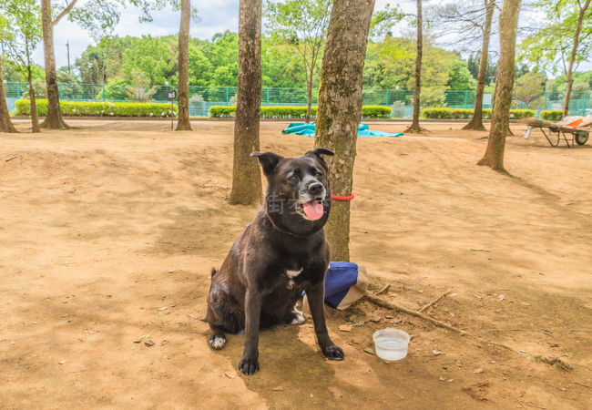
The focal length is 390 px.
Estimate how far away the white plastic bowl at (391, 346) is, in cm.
310.7
